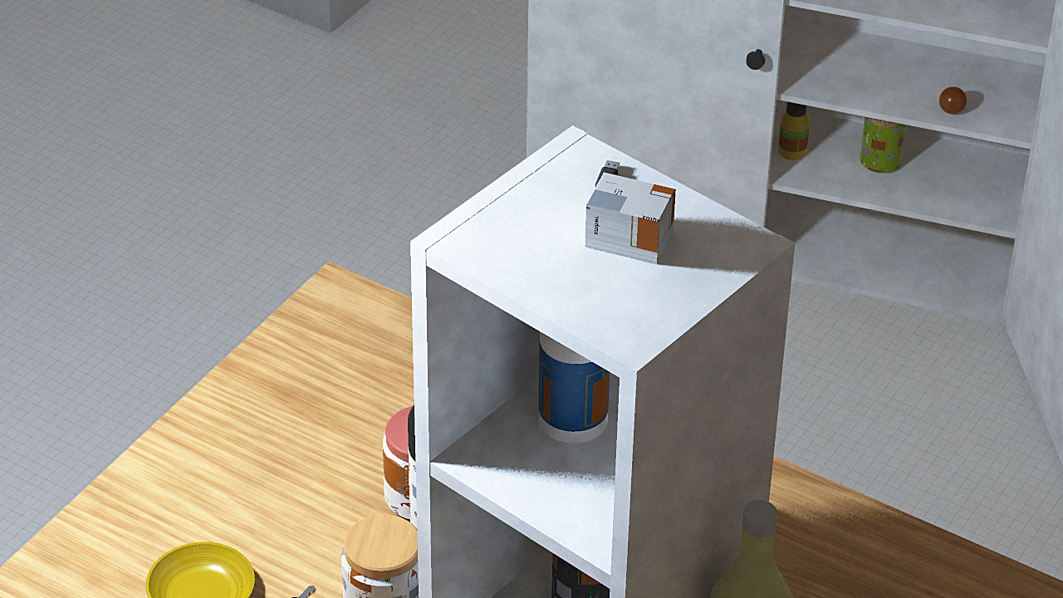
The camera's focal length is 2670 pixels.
Query: Is the box at (629, 218) nearer the camera than the spot at pixel (234, 576), or is it the reverse? Tell me briefly.
Result: It's the box at (629, 218).
Query: I need to know: is the jar at (380, 559) nearer the camera than the spot at pixel (139, 401) is? Answer yes or no.
Result: Yes.
Query: In this picture, how far from the camera is the spot at pixel (555, 218)? Tell me briefly.
Result: Approximately 2.31 meters.
Query: Assess if the spot at pixel (877, 253) is at a larger distance from the camera than the spot at pixel (113, 539). Answer yes or no.
Result: Yes.
Query: Estimate how far from the lens the spot at pixel (755, 316) is. Tell me briefly.
Result: That's 2.30 meters.
Query: Distance from camera to the spot at pixel (471, 189): does it exceed 2.1 meters? Answer yes or no.
Result: Yes.
Query: Distance between the box at (629, 218) and the jar at (380, 559) please
Tell me briefly.
Result: That's roughly 0.52 meters.
